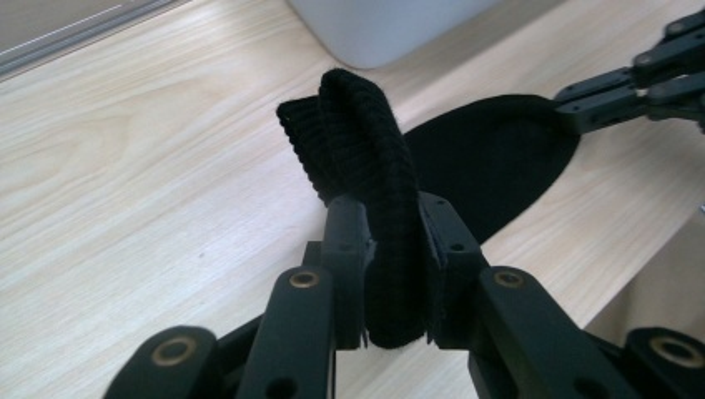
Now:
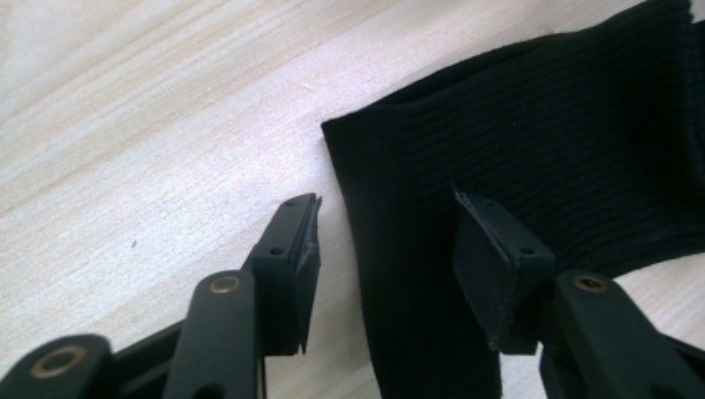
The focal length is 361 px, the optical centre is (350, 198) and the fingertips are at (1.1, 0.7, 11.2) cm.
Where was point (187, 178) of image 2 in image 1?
[233, 214]
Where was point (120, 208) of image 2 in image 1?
[193, 233]
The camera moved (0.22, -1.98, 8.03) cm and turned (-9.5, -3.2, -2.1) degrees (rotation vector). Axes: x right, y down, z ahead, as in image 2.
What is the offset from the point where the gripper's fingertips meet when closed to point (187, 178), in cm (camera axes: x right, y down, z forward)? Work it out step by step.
Match in image 1: (233, 214)
Lens distortion: small
Corrected for the turn = (233, 214) rotated by (9.5, 3.2, 2.1) degrees = (255, 150)
Parallax in x = 255 − 187 = 68 px
Pixels from centre = 255 − 350 = -95 px
Depth = (focal length × move right − pixels from centre × move ahead) / parallax = (361 × 0.22 − (-95) × 8.03) / 68 = (79.42 − (-762.85)) / 68 = 842.27 / 68 = 12.4 cm
Right of the camera = (x − centre x) × depth / focal length = (187 − 350) × 12.4 / 361 = -5.6 cm
Down from the camera = (y − centre y) × depth / focal length = (178 − 198) × 12.4 / 361 = -0.7 cm
From the fingertips = (right, down, depth) − fingertips = (-5.6, -0.7, 12.4) − (1.1, 0.7, 11.2) = (-6.7, -1.4, 1.2) cm
Between the fingers? no
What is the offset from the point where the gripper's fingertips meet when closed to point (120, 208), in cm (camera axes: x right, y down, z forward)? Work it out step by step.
Match in image 1: (193, 233)
Lens distortion: small
Corrected for the turn = (193, 233) rotated by (9.5, 3.2, 2.1) degrees = (217, 168)
Parallax in x = 217 − 120 = 97 px
Pixels from centre = 217 − 350 = -133 px
Depth = (focal length × move right − pixels from centre × move ahead) / parallax = (361 × 0.22 − (-133) × 8.03) / 97 = (79.42 − (-1067.99)) / 97 = 1147.41 / 97 = 11.8 cm
Right of the camera = (x − centre x) × depth / focal length = (120 − 350) × 11.8 / 361 = -7.5 cm
Down from the camera = (y − centre y) × depth / focal length = (208 − 198) × 11.8 / 361 = 0.3 cm
From the fingertips = (right, down, depth) − fingertips = (-7.5, 0.3, 11.8) − (1.1, 0.7, 11.2) = (-8.6, -0.4, 0.6) cm
Between the fingers? no
